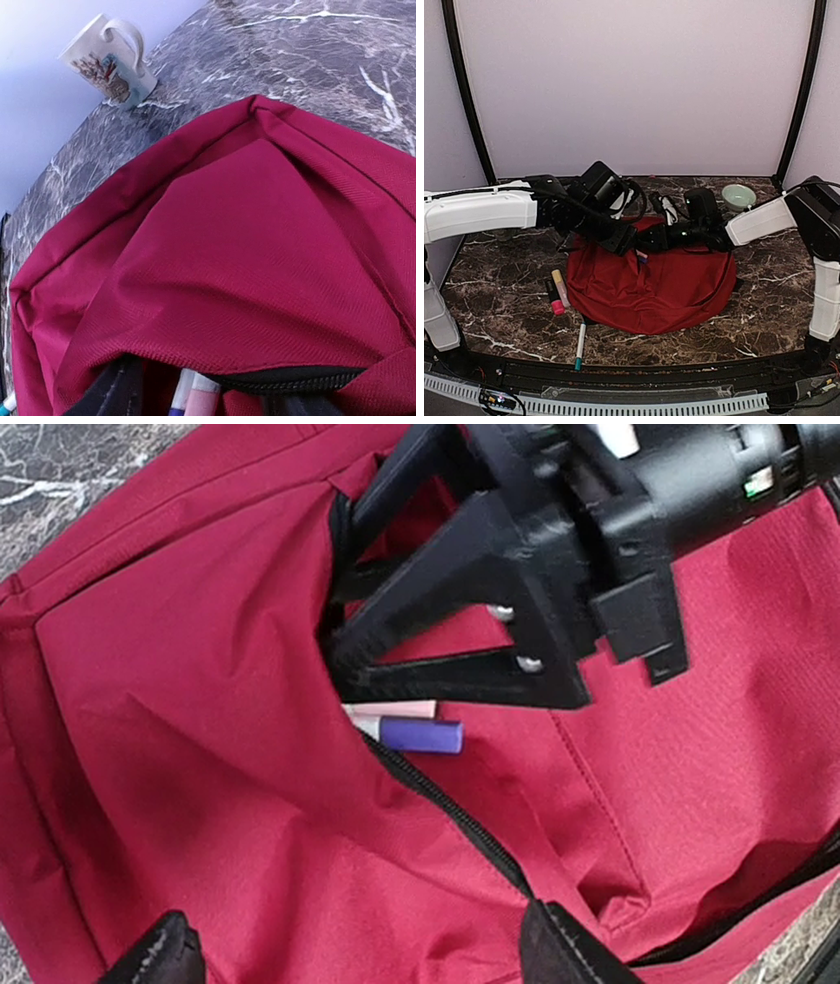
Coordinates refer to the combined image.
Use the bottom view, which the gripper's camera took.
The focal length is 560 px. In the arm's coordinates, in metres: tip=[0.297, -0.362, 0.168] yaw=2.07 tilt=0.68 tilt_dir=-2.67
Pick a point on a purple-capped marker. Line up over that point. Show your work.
Purple-capped marker: at (421, 735)
Where the gripper would land: (356, 862)
Error right in the image ≈ 0.024 m
Error up in the image ≈ 0.045 m
Image right, in the arm's axes = (cos(yaw), sin(yaw)) = (cos(2.07), sin(2.07)) = (-0.479, 0.878)
Image up, in the arm's axes = (-sin(yaw), cos(yaw)) = (-0.878, -0.479)
Move = error right * image right + error up * image up = 0.024 * (-0.479, 0.878) + 0.045 * (-0.878, -0.479) = (-0.051, 0.000) m
New position = tip + move = (0.297, -0.362) + (-0.051, 0.000) = (0.246, -0.362) m
Length of the move = sqrt((-0.051)^2 + 0.000^2) = 0.051 m
Lined up before the move (within 0.02 m)? 0.051 >= 0.02, so no
